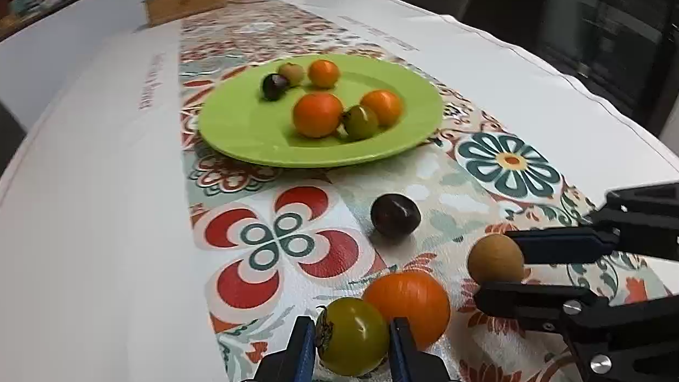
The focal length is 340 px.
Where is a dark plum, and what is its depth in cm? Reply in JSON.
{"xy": [396, 213], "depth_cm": 18.4}
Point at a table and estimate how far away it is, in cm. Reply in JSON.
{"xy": [82, 209], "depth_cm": 21.6}
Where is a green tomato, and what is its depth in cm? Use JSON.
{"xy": [352, 335], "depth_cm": 11.1}
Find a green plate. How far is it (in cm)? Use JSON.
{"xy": [246, 138], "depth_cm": 24.7}
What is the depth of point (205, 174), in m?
0.24
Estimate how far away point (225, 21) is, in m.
0.62
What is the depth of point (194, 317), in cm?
16.2
